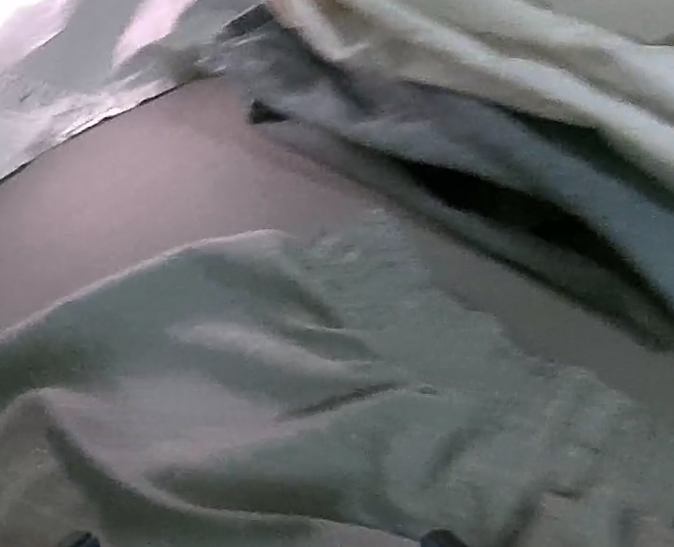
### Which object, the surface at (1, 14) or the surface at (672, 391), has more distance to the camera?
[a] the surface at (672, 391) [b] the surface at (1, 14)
b

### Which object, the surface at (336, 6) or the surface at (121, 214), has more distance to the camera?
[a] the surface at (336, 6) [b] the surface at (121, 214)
b

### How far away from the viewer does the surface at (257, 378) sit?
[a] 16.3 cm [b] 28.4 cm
b

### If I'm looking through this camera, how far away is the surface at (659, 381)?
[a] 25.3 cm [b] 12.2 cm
a

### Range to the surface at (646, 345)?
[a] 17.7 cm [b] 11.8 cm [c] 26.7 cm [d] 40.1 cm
c

